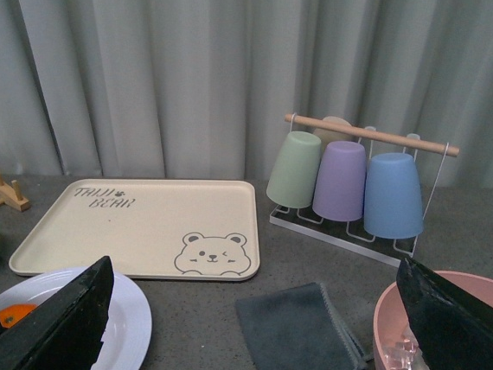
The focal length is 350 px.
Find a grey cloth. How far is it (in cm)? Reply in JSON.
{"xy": [303, 347], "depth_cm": 39.1}
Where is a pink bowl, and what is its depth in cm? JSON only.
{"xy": [470, 283], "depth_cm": 36.3}
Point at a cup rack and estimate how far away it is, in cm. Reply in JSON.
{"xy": [349, 235], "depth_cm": 56.3}
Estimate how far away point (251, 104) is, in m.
0.691
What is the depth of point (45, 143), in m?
0.735
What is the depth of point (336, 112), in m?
0.683
